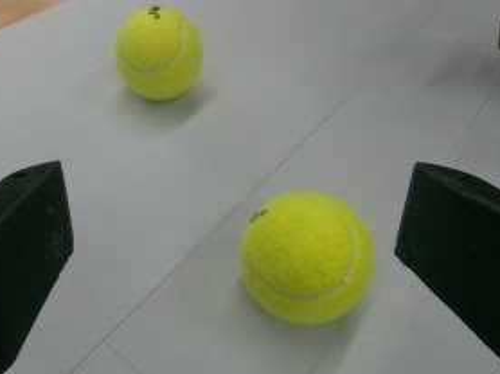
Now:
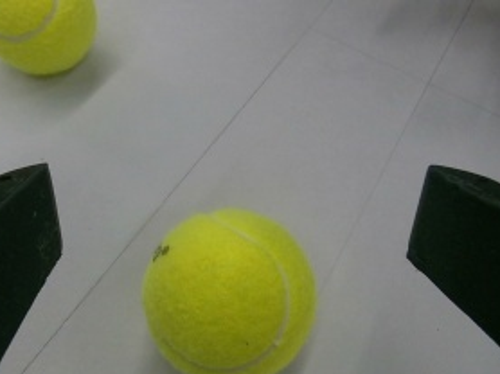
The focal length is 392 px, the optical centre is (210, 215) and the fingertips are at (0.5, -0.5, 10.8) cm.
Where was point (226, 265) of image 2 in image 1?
[311, 219]
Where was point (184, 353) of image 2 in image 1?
[274, 283]
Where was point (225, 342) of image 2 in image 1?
[309, 272]
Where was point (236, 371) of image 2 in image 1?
[313, 299]
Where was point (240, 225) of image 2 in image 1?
[321, 198]
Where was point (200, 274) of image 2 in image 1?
[292, 224]
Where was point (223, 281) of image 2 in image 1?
[309, 229]
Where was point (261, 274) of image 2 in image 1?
[337, 227]
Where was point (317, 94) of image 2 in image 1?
[372, 129]
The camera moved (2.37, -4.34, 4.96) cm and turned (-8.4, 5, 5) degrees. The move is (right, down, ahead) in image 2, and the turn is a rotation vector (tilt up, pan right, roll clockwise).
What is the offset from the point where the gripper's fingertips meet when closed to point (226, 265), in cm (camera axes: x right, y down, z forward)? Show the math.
In image 1: (311, 219)
Lens distortion: small
Corrected for the turn = (311, 219) rotated by (8.4, -5, -5) degrees = (274, 154)
Parallax in y = 154 - 265 = -111 px
Pixels from centre = 154 - 215 = -61 px
Depth = (focal length * move down - pixels from centre * move ahead) / parallax = (392 * (-4.34) - (-61) * 4.96) / (-111) = (-1701.28 - (-302.56)) / (-111) = -1398.72 / (-111) = 12.6 cm
Right of the camera = (x - centre x) * depth / focal length = (226 - 210) * 12.6 / 392 = 0.5 cm
Down from the camera = (y - centre y) * depth / focal length = (265 - 215) * 12.6 / 392 = 1.6 cm
Offset = (right, down, depth) - fingertips = (0.5, 1.6, 12.6) - (0.5, -0.5, 10.8) = (0.0, 2.1, 1.8) cm
Between the fingers? no
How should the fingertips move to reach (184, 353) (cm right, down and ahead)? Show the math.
In image 1: (274, 283)
Lens distortion: small
Corrected for the turn = (274, 283) rotated by (8.4, -5, -5) degrees = (242, 220)
Parallax in y = 220 - 353 = -133 px
Pixels from centre = 220 - 215 = 5 px
Depth = (focal length * move down - pixels from centre * move ahead) / parallax = (392 * (-4.34) - 5 * 4.96) / (-133) = (-1701.28 - 24.8) / (-133) = -1726.08 / (-133) = 13.0 cm
Right of the camera = (x - centre x) * depth / focal length = (184 - 210) * 13.0 / 392 = -0.9 cm
Down from the camera = (y - centre y) * depth / focal length = (353 - 215) * 13.0 / 392 = 4.6 cm
Offset = (right, down, depth) - fingertips = (-0.9, 4.6, 13.0) - (0.5, -0.5, 10.8) = (-1.4, 5.1, 2.2) cm
Between the fingers? no
